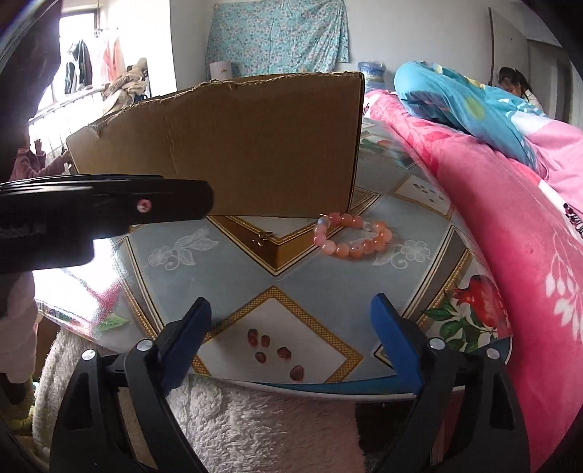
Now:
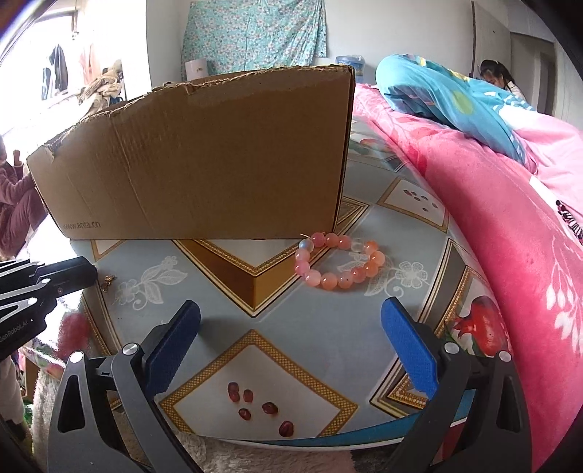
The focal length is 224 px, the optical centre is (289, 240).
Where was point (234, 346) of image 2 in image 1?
[256, 299]
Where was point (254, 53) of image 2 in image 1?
[278, 57]
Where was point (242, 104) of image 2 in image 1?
[275, 101]
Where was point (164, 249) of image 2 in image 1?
[196, 222]
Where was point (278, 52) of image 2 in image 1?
[301, 56]
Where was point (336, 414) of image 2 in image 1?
[343, 363]
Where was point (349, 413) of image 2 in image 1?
[355, 362]
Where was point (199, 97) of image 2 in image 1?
[240, 94]
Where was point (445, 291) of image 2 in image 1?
[446, 266]
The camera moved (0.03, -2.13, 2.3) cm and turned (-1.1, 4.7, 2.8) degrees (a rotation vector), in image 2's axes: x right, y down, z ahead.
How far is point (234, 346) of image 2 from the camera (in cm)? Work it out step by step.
Match in image 1: (256, 299)
Lens distortion: too large to triangulate
Estimated depth ≈ 10.4 cm
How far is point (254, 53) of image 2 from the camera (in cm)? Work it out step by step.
Match in image 1: (278, 57)
Lens distortion: too large to triangulate
Estimated depth ≈ 149.3 cm
